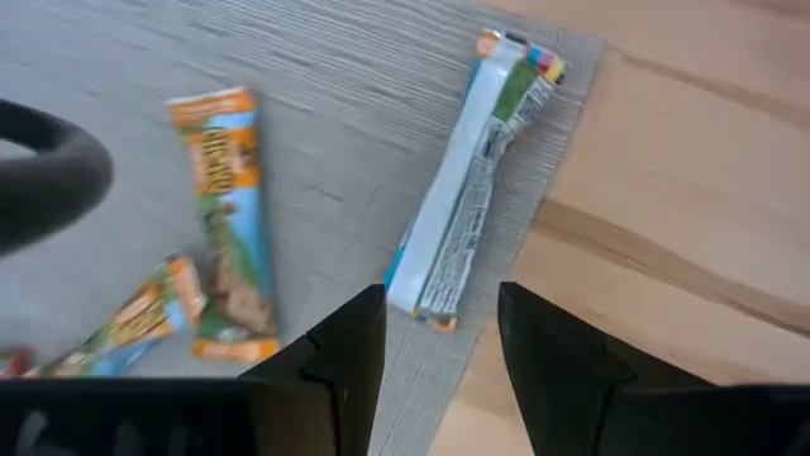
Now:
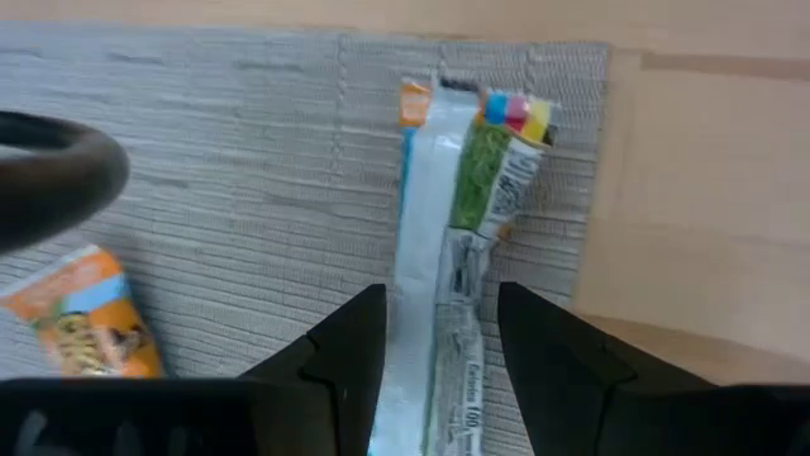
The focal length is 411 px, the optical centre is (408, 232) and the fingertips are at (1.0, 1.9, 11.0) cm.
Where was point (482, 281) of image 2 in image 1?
[500, 157]
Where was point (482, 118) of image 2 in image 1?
[524, 59]
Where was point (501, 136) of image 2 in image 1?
[533, 72]
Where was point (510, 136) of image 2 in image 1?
[538, 73]
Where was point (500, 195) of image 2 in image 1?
[524, 105]
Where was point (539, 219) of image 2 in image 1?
[540, 135]
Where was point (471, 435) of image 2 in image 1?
[467, 254]
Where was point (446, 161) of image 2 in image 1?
[497, 79]
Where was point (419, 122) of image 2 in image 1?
[487, 55]
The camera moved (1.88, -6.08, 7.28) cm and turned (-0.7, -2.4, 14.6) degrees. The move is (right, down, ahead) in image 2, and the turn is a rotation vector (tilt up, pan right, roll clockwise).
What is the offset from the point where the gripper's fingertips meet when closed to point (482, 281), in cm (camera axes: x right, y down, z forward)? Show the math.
Match in image 1: (500, 157)
Lens distortion: small
With the camera's turn undone = (500, 157) rotated by (0.7, 2.4, -14.6) degrees = (495, 128)
Parallax in y = 128 - 281 = -153 px
Pixels from centre = 128 - 232 = -104 px
Depth = (focal length * move down - pixels from centre * move ahead) / parallax = (411 * (-6.08) - (-104) * 7.28) / (-153) = (-2498.88 - (-757.12)) / (-153) = -1741.76 / (-153) = 11.4 cm
Right of the camera = (x - centre x) * depth / focal length = (482 - 408) * 11.4 / 411 = 2.1 cm
Down from the camera = (y - centre y) * depth / focal length = (281 - 232) * 11.4 / 411 = 1.4 cm
From the fingertips = (right, down, depth) - fingertips = (2.1, 1.4, 11.4) - (1.0, 1.9, 11.0) = (1.1, -0.5, 0.4) cm
Between the fingers? maybe
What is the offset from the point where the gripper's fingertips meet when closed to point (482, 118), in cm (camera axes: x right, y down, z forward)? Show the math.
Match in image 1: (524, 59)
Lens distortion: small
With the camera's turn undone = (524, 59) rotated by (0.7, 2.4, -14.6) degrees = (494, 25)
Parallax in y = 25 - 118 = -93 px
Pixels from centre = 25 - 232 = -207 px
Depth = (focal length * move down - pixels from centre * move ahead) / parallax = (411 * (-6.08) - (-207) * 7.28) / (-93) = (-2498.88 - (-1506.96)) / (-93) = -991.92 / (-93) = 10.7 cm
Right of the camera = (x - centre x) * depth / focal length = (482 - 408) * 10.7 / 411 = 1.9 cm
Down from the camera = (y - centre y) * depth / focal length = (118 - 232) * 10.7 / 411 = -3.0 cm
From the fingertips = (right, down, depth) - fingertips = (1.9, -3.0, 10.7) - (1.0, 1.9, 11.0) = (0.9, -4.9, -0.3) cm
Between the fingers? no
